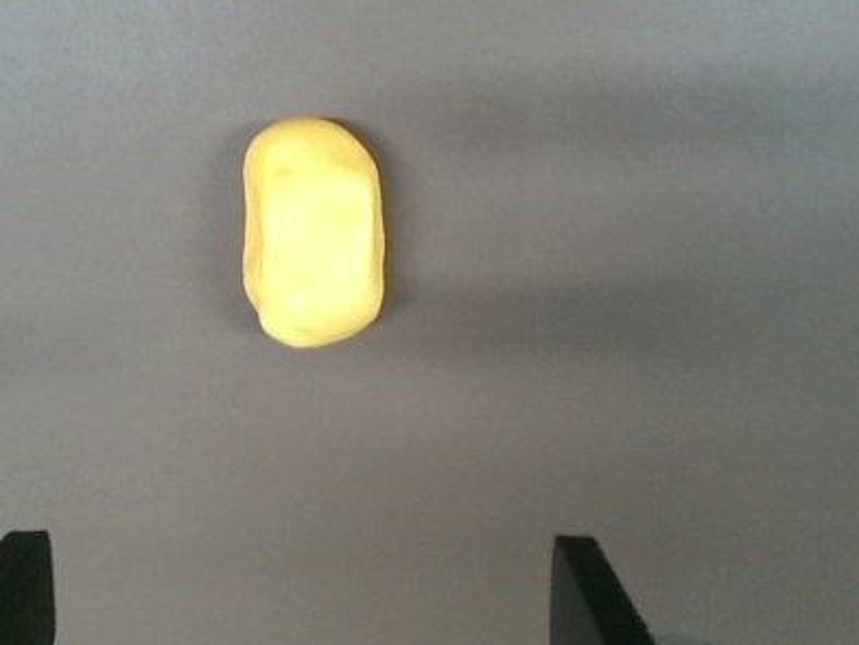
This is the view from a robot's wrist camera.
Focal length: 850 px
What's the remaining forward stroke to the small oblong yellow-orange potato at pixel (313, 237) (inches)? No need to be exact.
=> 6 in
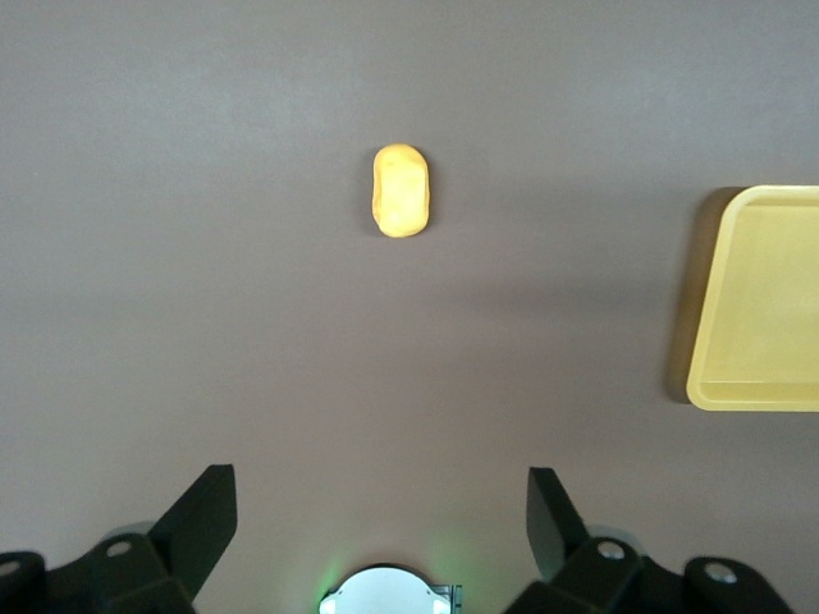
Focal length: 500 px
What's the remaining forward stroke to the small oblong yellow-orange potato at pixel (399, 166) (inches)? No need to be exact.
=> 13 in
